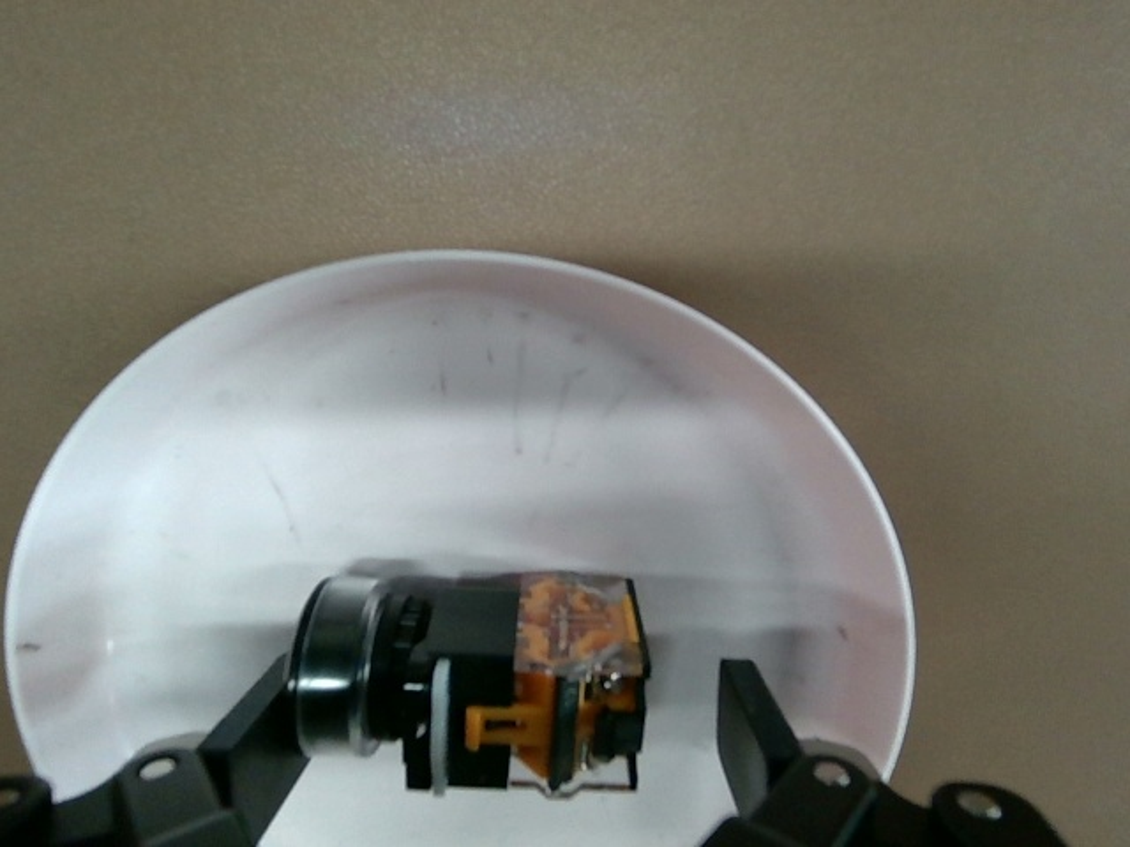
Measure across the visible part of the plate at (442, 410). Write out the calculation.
True span ≈ 17.1 cm
Edges: (17, 545), (900, 551)
Apparent span = √((900 − 17)² + (551 − 545)²) = 883 px
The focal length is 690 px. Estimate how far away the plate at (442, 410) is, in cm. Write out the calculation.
Depth = focal length × true span ÷ apparent span = 690 × 17.1 ÷ 883 = 13.4 cm
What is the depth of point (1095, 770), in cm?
17.4
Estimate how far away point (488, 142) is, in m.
0.131
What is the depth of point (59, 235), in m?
0.133
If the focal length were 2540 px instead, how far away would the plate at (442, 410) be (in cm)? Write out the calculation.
Depth = focal length × true span ÷ apparent span = 2540 × 17.1 ÷ 883 = 49.2 cm
